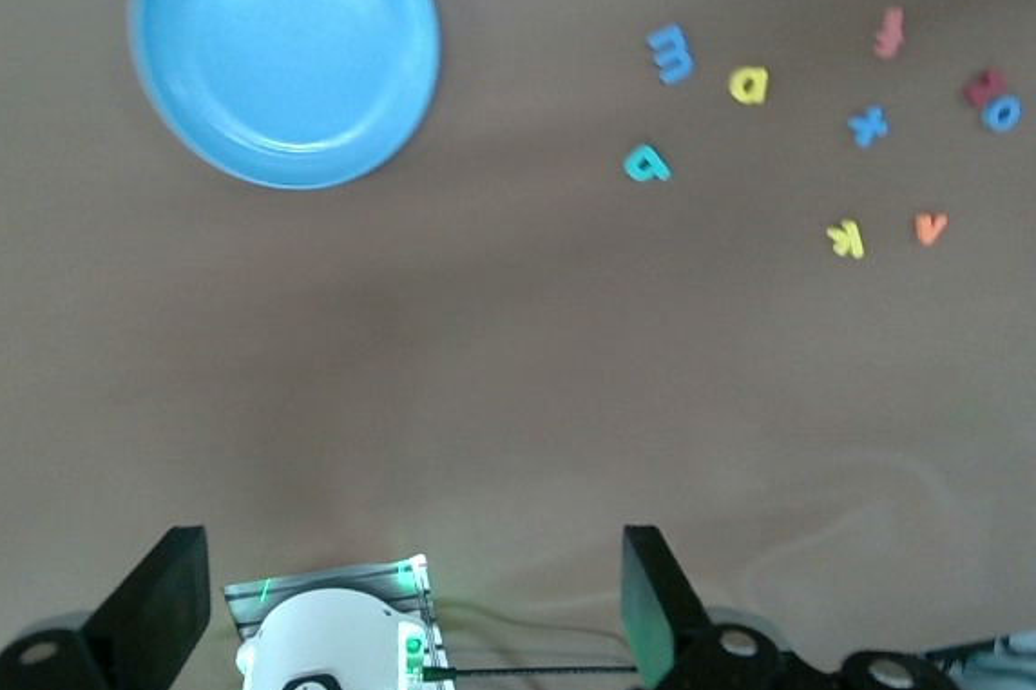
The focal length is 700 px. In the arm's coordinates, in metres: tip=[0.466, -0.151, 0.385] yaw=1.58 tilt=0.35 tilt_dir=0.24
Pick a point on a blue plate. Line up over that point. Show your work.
Blue plate: at (285, 29)
Going straight down, the gripper lands at: (403, 142)
Error right in the image ≈ -0.076 m
Error up in the image ≈ 0.082 m
Image right, in the arm's axes = (cos(yaw), sin(yaw)) = (cos(1.58), sin(1.58)) = (-0.009, 1.000)
Image up, in the arm's axes = (-sin(yaw), cos(yaw)) = (-1.000, -0.009)
Move = error right · image right + error up · image up = -0.076 · (-0.009, 1.000) + 0.082 · (-1.000, -0.009) = (-0.081, -0.077) m
Target = tip + move = (0.466, -0.151) + (-0.081, -0.077) = (0.385, -0.228) m
Distance to move = √((-0.081)² + (-0.077)²) = 0.112 m
Already lined up (within 0.02 m)? 0.112 ≥ 0.02, so no
